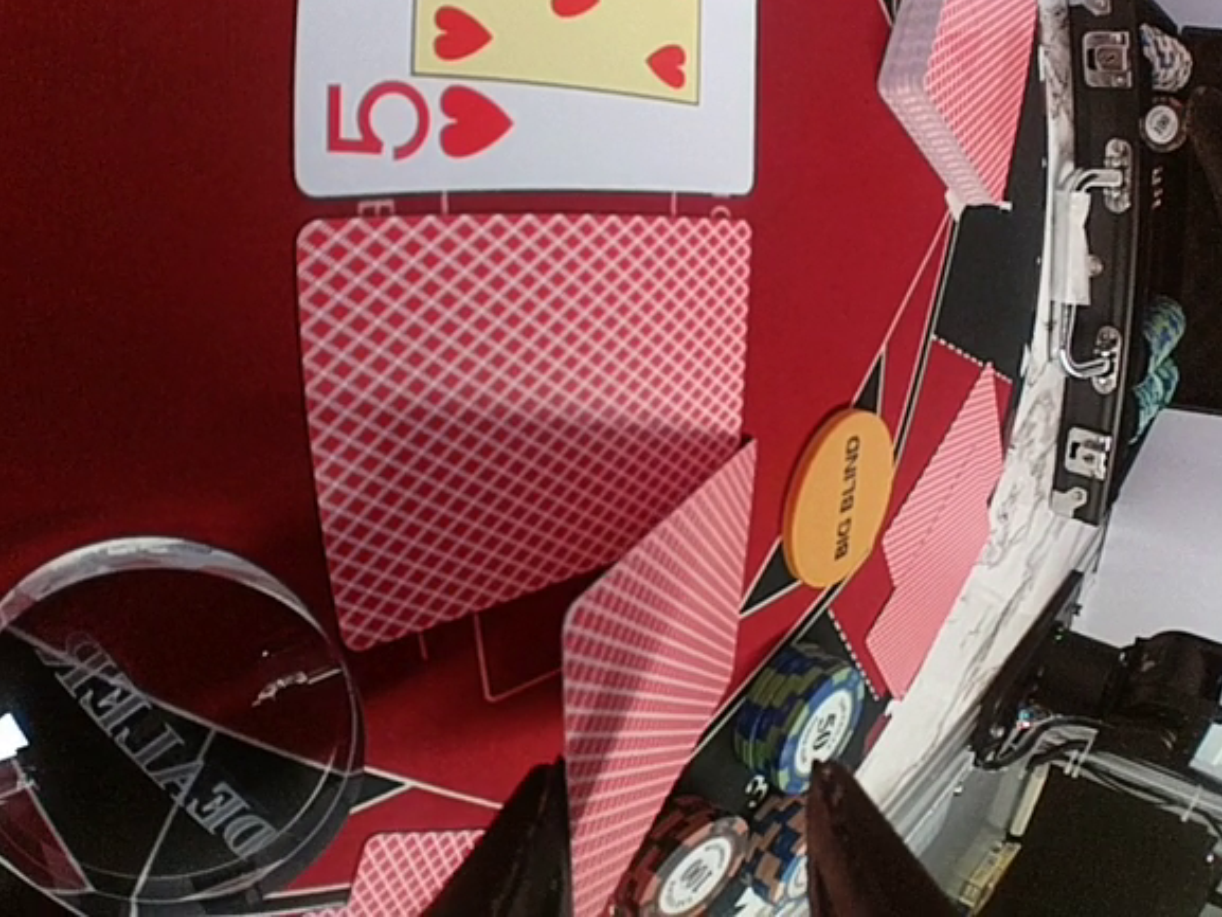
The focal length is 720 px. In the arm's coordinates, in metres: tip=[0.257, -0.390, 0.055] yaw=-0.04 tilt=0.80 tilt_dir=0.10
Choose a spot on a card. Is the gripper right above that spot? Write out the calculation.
Card: at (492, 43)
Spot straight below the gripper: (594, 727)
Error right in the image ≈ 0.006 m, ignoring height (the point only appears left of the landing spot because of the viewpoint)
Error up in the image ≈ 0.103 m
Image right, in the arm's axes = (cos(yaw), sin(yaw)) = (cos(-0.04), sin(-0.04)) = (0.999, -0.040)
Image up, in the arm's axes = (-sin(yaw), cos(yaw)) = (0.040, 0.999)
Move = error right * image right + error up * image up = 0.006 * (0.999, -0.040) + 0.103 * (0.040, 0.999) = (0.010, 0.103) m
Target = tip + move = (0.257, -0.390) + (0.010, 0.103) = (0.267, -0.287) m
Distance to move = sqrt(0.010^2 + 0.103^2) = 0.103 m
Lined up (within 0.02 m)? 0.103 >= 0.02, so no
